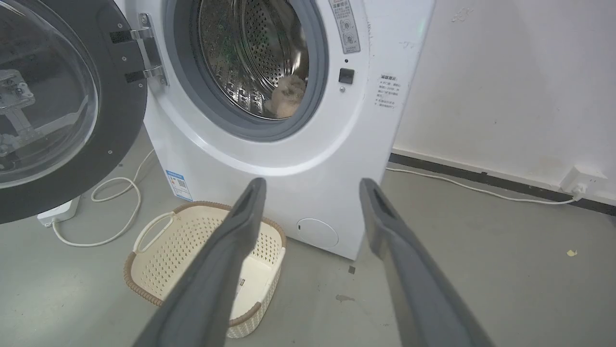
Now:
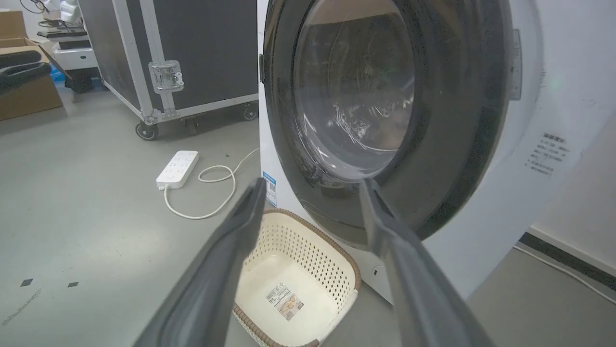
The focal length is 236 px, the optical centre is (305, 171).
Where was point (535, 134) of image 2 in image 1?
[375, 77]
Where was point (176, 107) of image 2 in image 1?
[32, 125]
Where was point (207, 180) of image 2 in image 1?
[103, 198]
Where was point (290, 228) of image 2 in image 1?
[211, 216]
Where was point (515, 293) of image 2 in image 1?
[410, 206]
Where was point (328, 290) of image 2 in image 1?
[264, 258]
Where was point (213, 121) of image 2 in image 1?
hidden
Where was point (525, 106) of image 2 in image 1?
[364, 56]
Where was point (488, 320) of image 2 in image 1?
hidden
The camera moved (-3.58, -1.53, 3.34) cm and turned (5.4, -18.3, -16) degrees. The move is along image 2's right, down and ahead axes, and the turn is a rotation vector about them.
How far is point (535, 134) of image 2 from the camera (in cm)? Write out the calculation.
In image 1: (375, 77)
Lens distortion: too large to triangulate
Depth by eye ≈ 26.4 cm
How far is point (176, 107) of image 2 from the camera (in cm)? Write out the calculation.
In image 1: (32, 125)
Lens distortion: too large to triangulate
Depth by eye ≈ 108.1 cm
